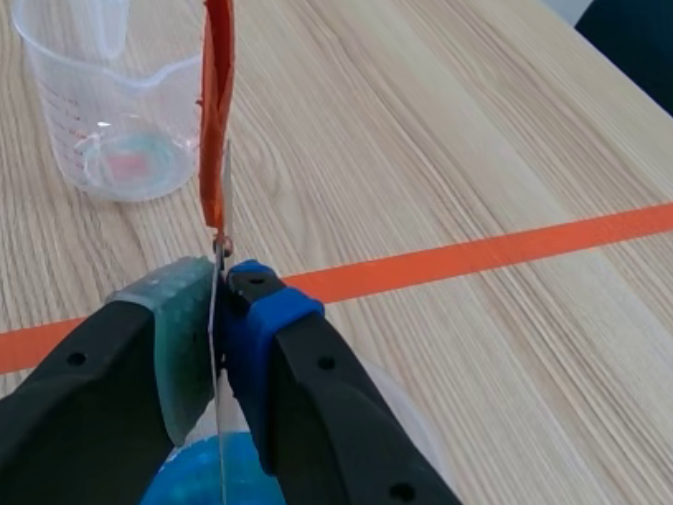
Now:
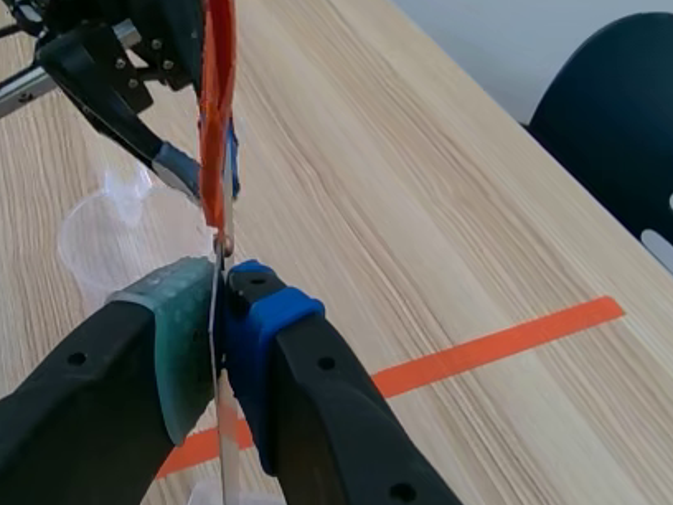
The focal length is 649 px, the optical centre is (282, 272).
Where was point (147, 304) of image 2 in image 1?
on the gripper
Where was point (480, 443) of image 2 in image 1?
[543, 344]
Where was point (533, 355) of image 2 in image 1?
[600, 254]
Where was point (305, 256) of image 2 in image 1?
[325, 119]
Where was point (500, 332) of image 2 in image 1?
[560, 225]
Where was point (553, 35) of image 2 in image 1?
out of view
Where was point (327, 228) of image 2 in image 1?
[351, 94]
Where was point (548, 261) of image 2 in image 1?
[611, 159]
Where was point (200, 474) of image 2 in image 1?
hidden
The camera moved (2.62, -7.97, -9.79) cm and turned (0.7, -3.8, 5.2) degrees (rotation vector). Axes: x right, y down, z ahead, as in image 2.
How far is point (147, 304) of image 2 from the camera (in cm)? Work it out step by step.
In image 1: it moves with the camera, so can't triangulate
Estimated depth ~ 10.2 cm
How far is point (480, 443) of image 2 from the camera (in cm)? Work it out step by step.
In image 1: (543, 344)
Lens distortion: small
Without the rotation = (543, 344) rotated by (-0.7, 3.8, -5.2) degrees = (601, 328)
Disparity in x = 601 - 480 = 121 px
Pixels from centre = 601 - 282 = 319 px
Depth = (focal length * move right - pixels from centre * move ahead) / disparity = (649 * 2.62 - 319 * (-9.79)) / 121 = (1700.38 - (-3123.01)) / 121 = 4823.39 / 121 = 39.9 cm
